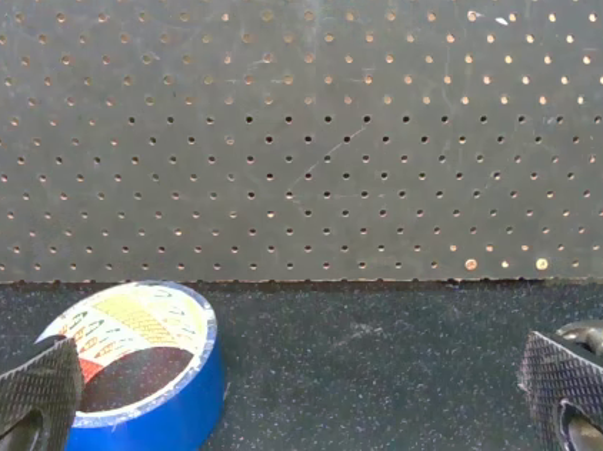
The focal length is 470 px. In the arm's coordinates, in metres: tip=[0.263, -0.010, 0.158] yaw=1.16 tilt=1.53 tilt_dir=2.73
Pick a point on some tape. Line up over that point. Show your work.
Tape: pixel (133, 357)
Spot straight below the gripper: below the image
Offset right in the image: about -0.100 m
Offset up in the image: about 0.116 m
Image right, in the arm's axes = (cos(yaw), sin(yaw)) = (cos(1.16), sin(1.16)) = (0.399, 0.917)
Image up, in the arm's axes = (-sin(yaw), cos(yaw)) = (-0.917, 0.399)
Move = offset right * image right + offset up * image up = -0.100 * (0.399, 0.917) + 0.116 * (-0.917, 0.399) = (-0.146, -0.045) m
Goal = tip + move = (0.263, -0.010) + (-0.146, -0.045) = (0.117, -0.055) m
Distance to move = sqrt((-0.146)^2 + (-0.045)^2) = 0.153 m
Lined up to begin with (within 0.02 m)? 0.153 >= 0.02, so no
